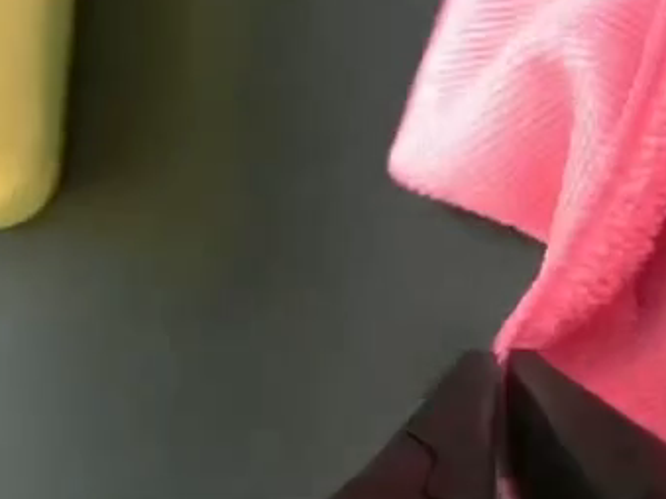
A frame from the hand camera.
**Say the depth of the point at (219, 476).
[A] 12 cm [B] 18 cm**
[B]

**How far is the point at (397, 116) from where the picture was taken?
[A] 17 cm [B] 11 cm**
[A]

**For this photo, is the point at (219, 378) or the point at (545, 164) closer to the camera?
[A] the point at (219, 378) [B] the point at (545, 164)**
[B]

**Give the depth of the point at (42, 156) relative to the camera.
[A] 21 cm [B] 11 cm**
[A]

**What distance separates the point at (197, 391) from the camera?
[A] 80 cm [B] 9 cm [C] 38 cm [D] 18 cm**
[D]

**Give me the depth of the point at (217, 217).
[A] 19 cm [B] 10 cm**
[A]

